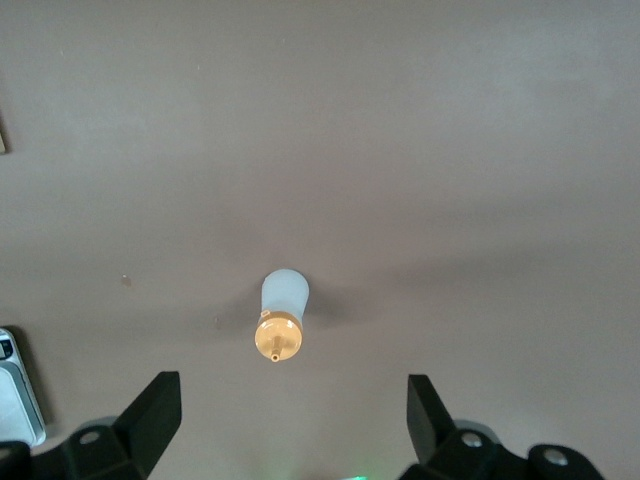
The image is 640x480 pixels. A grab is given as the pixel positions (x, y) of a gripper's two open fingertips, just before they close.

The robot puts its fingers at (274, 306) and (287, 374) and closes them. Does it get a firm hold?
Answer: Yes

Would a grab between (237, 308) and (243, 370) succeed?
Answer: No

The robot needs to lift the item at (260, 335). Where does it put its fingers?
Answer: [[259, 303], [272, 370]]

